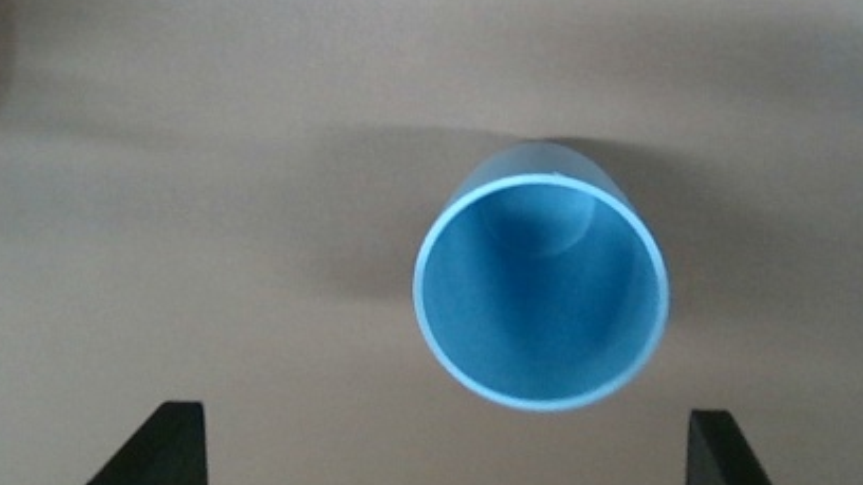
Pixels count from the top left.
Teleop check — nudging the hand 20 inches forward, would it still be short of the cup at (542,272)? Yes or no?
no
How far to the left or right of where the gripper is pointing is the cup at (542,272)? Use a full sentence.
Relative to the jaws, the side-to-side position of the cup at (542,272) is 1.1 inches to the right.
